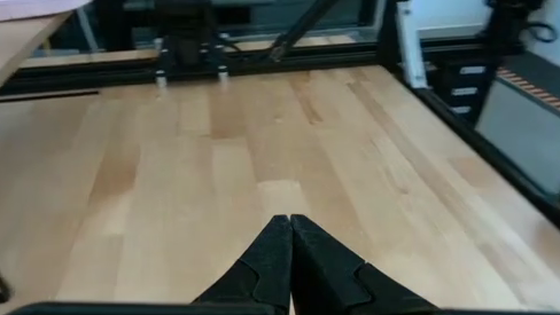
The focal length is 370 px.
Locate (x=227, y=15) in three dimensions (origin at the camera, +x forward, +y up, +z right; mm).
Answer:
(868, 332, -123)

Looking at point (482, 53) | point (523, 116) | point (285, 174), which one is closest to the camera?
point (285, 174)

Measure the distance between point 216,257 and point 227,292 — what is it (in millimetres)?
285

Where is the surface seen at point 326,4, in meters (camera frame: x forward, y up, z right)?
(0.624, 0.254, 0.076)

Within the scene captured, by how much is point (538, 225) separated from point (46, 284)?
18.14 inches

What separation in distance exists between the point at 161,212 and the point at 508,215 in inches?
13.90

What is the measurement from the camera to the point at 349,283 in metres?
0.065

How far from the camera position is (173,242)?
347 mm

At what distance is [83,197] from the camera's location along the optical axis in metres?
0.395

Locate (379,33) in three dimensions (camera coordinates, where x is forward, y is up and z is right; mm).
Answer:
(682, 222, 176)

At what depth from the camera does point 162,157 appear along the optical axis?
1.505ft

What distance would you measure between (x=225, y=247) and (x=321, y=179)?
14.4 cm

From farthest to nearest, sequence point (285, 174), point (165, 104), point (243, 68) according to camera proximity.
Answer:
point (243, 68), point (165, 104), point (285, 174)

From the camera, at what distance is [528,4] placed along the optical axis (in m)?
0.683

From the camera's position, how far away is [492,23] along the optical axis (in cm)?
72.4

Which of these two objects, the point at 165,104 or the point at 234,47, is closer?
the point at 165,104

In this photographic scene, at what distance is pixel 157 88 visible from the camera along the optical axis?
623 millimetres

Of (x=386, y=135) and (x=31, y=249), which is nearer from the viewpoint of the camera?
(x=31, y=249)

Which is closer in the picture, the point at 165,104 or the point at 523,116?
the point at 165,104

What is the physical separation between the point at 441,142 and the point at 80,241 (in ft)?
1.443

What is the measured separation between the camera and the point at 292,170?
17.39 inches

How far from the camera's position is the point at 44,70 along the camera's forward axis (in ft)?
2.116

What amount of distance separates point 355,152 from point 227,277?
0.421m
